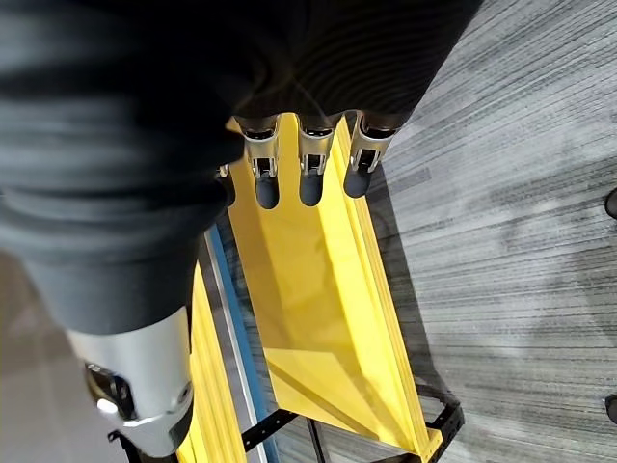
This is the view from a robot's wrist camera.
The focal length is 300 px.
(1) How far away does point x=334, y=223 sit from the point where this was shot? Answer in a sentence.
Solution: The camera is 22.7 in from point x=334, y=223.
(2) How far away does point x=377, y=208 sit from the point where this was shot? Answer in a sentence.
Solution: The camera is 28.8 in from point x=377, y=208.
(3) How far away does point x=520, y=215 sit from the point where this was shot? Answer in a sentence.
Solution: The camera is 21.0 in from point x=520, y=215.
